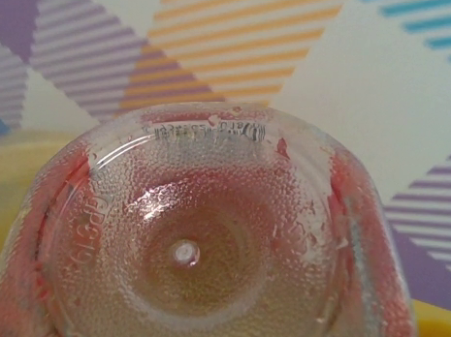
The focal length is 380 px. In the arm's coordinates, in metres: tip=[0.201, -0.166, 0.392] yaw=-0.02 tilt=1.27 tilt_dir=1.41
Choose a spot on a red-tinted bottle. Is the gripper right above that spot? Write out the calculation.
Red-tinted bottle: pixel (190, 253)
Where the gripper would land: (191, 300)
Error right in the image ≈ -0.008 m
Error up in the image ≈ 0.001 m
Image right, in the arm's axes = (cos(yaw), sin(yaw)) = (cos(-0.02), sin(-0.02)) = (1.000, -0.020)
Image up, in the arm's axes = (-sin(yaw), cos(yaw)) = (0.020, 1.000)
Move = error right * image right + error up * image up = -0.008 * (1.000, -0.020) + 0.001 * (0.020, 1.000) = (-0.008, 0.001) m
Goal = tip + move = (0.201, -0.166) + (-0.008, 0.001) = (0.193, -0.165) m
Length of the move = sqrt((-0.008)^2 + 0.001^2) = 0.008 m
Lined up (within 0.02 m)? 0.008 < 0.02, so yes
